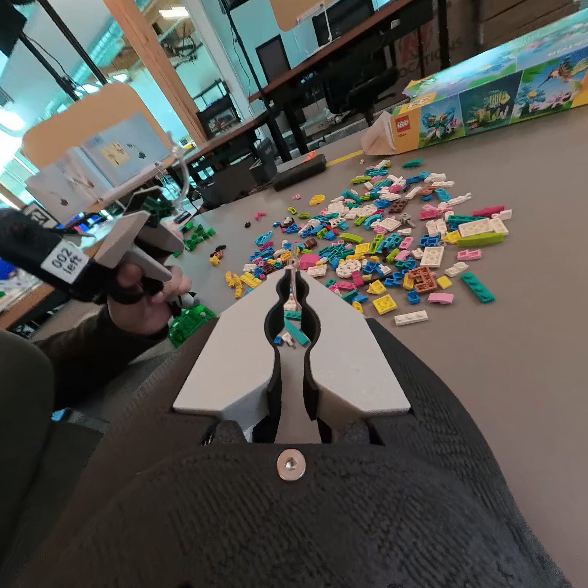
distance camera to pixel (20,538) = 18.1 centimetres
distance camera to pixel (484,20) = 249.1 centimetres
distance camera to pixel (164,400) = 6.7 centimetres
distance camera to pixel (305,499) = 4.5 centimetres
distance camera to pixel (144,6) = 341.8 centimetres
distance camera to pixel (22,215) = 23.6 centimetres
